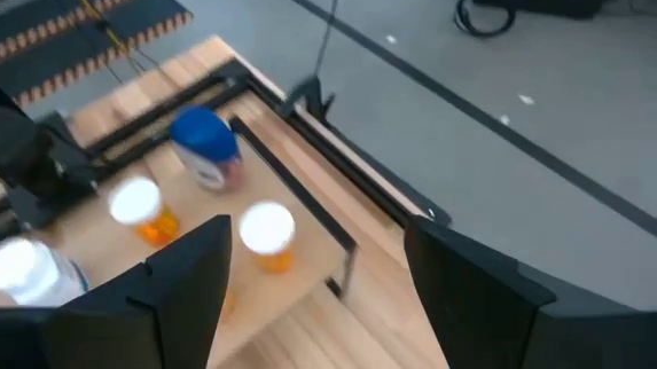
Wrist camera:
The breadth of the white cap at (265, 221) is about 46 mm.
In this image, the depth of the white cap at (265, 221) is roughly 313 mm.
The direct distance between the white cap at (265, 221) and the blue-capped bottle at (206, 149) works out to 87 mm.
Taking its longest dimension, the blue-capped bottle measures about 95 mm.
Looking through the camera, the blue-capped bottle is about 340 mm away.
